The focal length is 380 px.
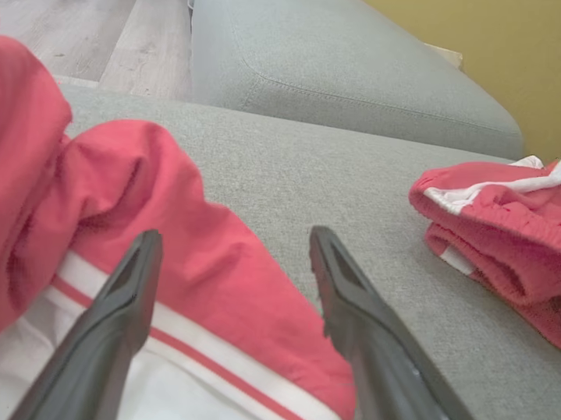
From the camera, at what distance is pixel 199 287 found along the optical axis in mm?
145

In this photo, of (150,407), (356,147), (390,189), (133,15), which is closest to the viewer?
(150,407)

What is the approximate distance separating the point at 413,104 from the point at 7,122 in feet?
2.06

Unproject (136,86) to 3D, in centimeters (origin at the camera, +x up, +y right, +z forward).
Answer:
(37.9, -43.5, 111.4)

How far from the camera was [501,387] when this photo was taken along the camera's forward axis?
7.42 inches

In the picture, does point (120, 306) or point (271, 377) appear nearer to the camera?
point (120, 306)

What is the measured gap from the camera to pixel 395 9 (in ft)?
4.13

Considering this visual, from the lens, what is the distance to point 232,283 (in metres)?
0.15

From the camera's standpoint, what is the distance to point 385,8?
4.310 feet

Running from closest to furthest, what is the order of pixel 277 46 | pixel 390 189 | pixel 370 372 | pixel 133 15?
pixel 370 372, pixel 390 189, pixel 277 46, pixel 133 15

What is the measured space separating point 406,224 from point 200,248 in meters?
0.16

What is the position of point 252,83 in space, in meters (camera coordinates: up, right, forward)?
(0.187, -0.042, 0.563)

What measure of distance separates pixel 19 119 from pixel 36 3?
179.1 cm

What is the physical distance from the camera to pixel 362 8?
1083 millimetres

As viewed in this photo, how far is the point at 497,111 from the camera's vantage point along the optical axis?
728mm

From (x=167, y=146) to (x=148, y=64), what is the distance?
1277 mm

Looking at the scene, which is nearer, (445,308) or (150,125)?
(150,125)

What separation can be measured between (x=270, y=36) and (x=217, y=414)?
24.95 inches

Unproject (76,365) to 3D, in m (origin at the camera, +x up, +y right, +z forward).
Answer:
(-0.027, -0.035, 0.062)

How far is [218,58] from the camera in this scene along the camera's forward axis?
669mm

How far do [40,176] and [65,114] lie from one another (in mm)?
23

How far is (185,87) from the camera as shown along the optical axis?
47.26 inches

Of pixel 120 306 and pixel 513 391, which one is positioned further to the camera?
pixel 513 391
